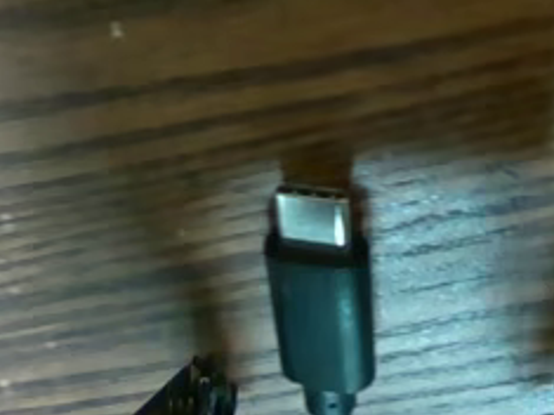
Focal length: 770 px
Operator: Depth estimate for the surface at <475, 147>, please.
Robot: about 8.4 cm
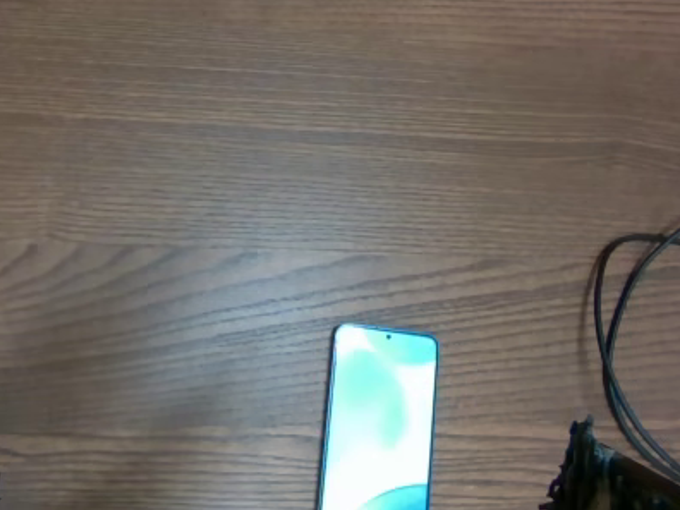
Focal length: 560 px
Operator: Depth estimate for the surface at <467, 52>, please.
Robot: about 47.0 cm
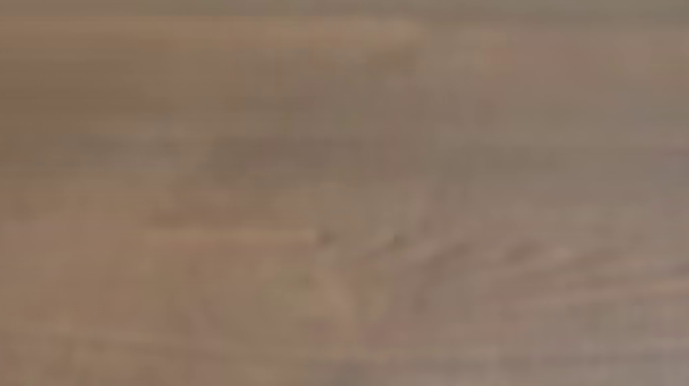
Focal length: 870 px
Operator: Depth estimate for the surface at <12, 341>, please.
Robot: about 37.0 cm
